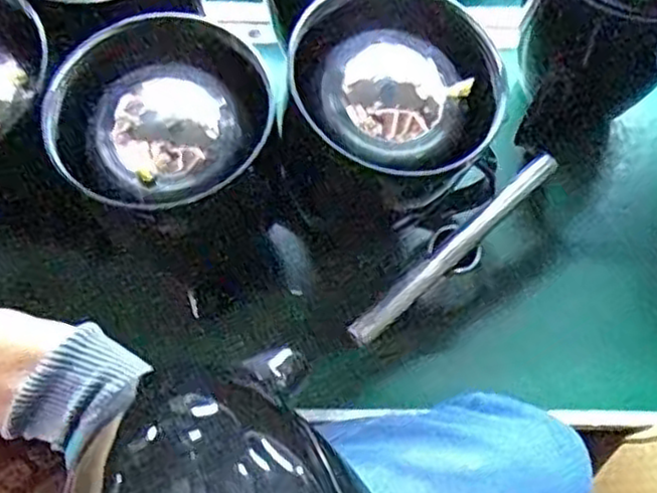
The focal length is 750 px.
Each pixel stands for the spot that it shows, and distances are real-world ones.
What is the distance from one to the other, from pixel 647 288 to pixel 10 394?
19.83 inches

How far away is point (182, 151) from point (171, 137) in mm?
12

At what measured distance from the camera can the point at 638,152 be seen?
24.81 inches

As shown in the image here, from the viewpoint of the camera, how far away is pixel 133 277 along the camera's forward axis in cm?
58.0

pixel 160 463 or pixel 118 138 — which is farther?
pixel 118 138

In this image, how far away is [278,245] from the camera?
585 mm

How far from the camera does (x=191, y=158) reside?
0.47 metres

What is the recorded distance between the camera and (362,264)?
60.3 cm

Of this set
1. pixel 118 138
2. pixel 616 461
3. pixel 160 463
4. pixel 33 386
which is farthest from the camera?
pixel 616 461

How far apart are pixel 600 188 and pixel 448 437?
10.73 inches

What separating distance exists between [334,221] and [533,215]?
15.4cm

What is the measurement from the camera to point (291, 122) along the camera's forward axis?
0.52 meters

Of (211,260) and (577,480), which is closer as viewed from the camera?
(577,480)

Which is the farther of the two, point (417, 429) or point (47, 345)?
point (417, 429)

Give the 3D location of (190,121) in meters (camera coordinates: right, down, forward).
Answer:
(-0.084, -0.076, 0.458)

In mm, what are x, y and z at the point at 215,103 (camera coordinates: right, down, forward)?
(-69, -88, 462)

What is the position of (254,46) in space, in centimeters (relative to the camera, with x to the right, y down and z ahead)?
(-6.9, -18.5, 69.5)

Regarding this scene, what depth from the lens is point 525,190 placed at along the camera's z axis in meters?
0.55

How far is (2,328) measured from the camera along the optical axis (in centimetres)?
35.5

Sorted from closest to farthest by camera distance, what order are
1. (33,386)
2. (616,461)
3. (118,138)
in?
(33,386) < (118,138) < (616,461)

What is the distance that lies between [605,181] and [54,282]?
1.486 ft

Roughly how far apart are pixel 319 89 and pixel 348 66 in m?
0.02

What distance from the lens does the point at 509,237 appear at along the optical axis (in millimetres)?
570
